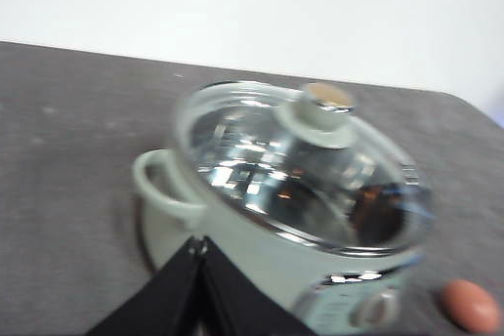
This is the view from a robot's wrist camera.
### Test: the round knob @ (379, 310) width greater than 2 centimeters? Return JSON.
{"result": true}

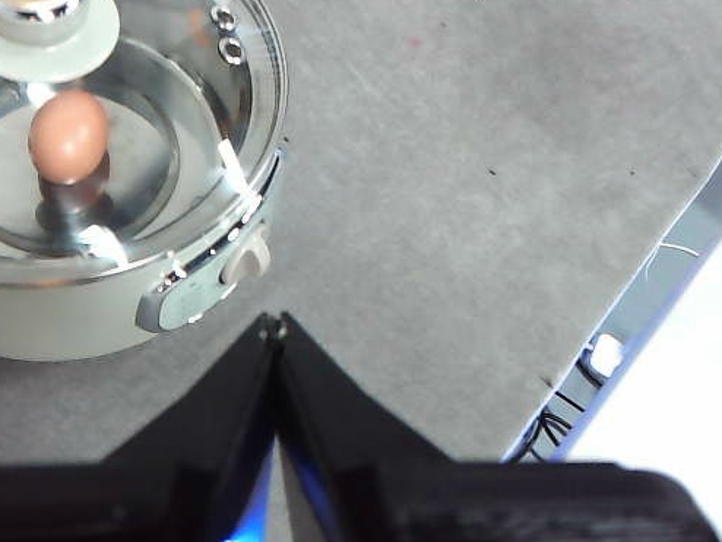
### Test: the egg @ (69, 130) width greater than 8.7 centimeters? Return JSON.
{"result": false}

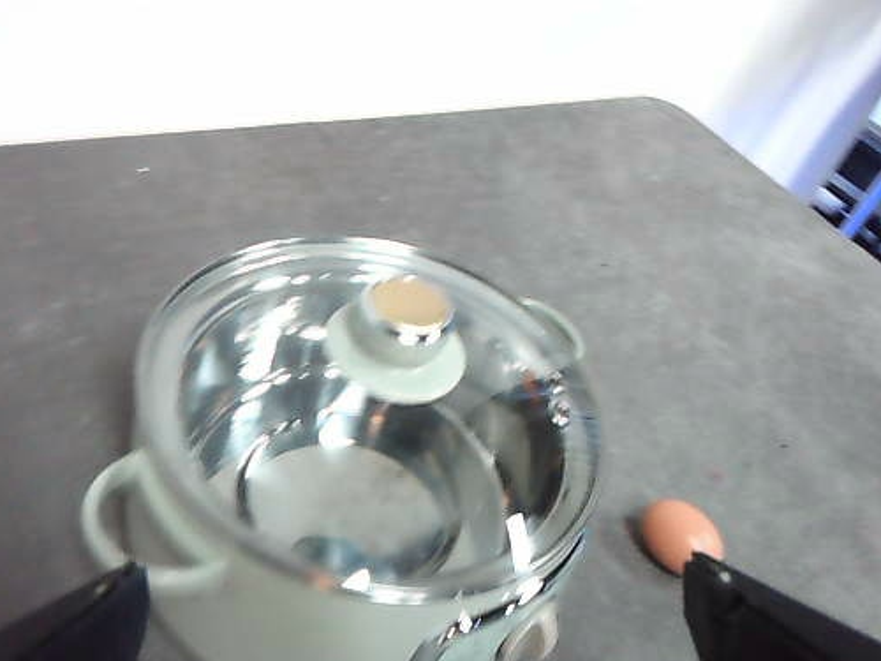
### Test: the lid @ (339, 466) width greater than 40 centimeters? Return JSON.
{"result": false}

